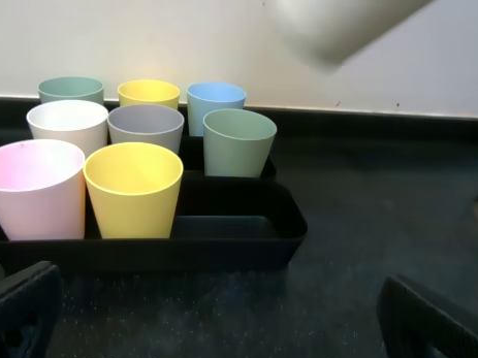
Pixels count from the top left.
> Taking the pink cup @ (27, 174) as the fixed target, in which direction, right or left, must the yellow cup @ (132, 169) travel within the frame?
Left
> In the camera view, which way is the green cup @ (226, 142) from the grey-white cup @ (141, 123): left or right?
Right
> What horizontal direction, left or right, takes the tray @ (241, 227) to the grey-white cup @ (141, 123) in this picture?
Left
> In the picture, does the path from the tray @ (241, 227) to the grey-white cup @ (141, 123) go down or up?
Up
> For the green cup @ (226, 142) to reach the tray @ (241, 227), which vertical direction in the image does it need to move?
Down
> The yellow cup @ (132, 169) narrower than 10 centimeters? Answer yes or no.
Yes
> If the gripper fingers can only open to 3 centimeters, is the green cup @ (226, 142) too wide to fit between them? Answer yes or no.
Yes
